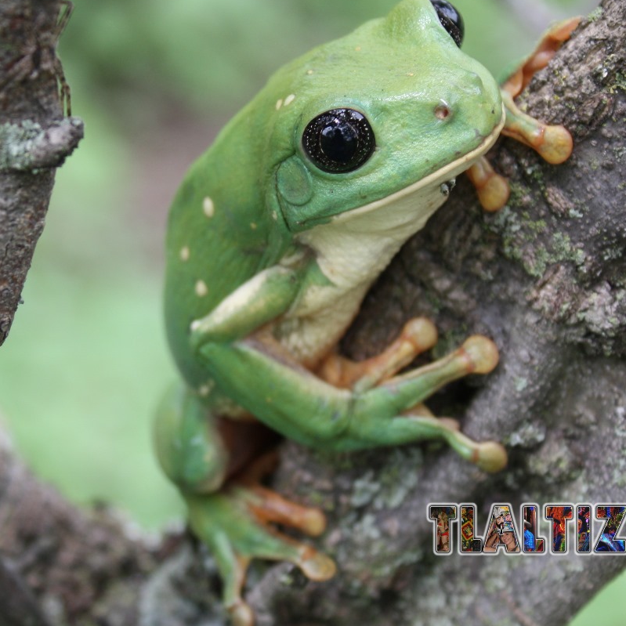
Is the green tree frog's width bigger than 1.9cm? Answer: Yep
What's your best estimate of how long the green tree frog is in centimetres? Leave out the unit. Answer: 7.4
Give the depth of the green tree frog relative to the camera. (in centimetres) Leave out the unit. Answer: 16.8
